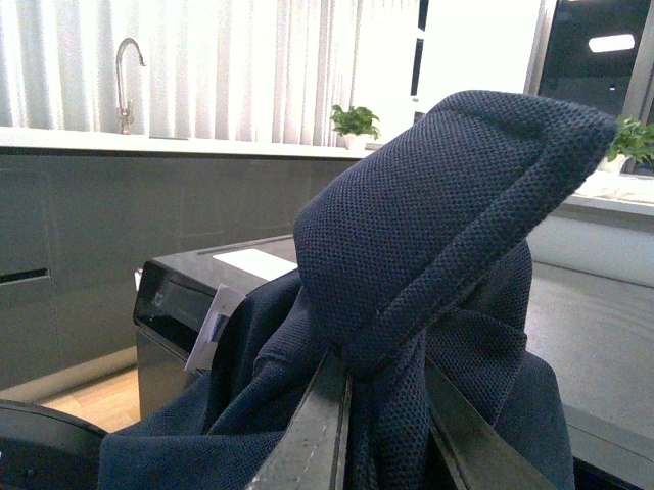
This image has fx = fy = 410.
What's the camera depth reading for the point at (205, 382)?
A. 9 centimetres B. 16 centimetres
B
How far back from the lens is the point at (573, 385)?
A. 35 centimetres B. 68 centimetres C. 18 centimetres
A
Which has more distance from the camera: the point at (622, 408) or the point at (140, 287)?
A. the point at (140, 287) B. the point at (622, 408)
A
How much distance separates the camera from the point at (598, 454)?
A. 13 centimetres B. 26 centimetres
B
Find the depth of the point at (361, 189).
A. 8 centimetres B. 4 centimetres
A
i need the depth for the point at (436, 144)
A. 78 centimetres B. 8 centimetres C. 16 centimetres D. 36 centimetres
B
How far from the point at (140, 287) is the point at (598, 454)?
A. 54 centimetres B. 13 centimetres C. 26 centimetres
A
